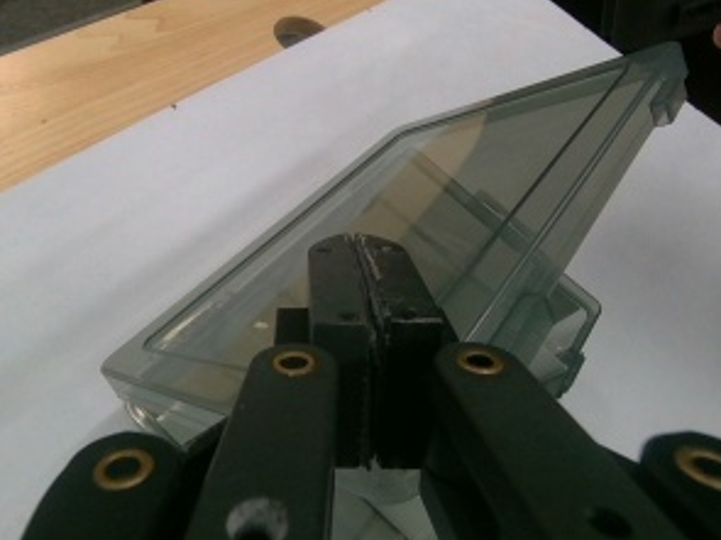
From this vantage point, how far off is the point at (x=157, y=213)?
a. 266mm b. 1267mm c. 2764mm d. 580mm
a.
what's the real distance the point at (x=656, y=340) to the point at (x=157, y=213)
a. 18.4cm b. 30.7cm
b.
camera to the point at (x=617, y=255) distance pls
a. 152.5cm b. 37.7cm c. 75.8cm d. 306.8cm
b.
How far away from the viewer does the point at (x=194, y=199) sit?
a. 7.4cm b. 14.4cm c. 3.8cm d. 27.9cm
d.
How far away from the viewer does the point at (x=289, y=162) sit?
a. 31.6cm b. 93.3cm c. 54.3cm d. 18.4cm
a.
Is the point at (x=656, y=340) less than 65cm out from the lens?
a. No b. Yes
b.
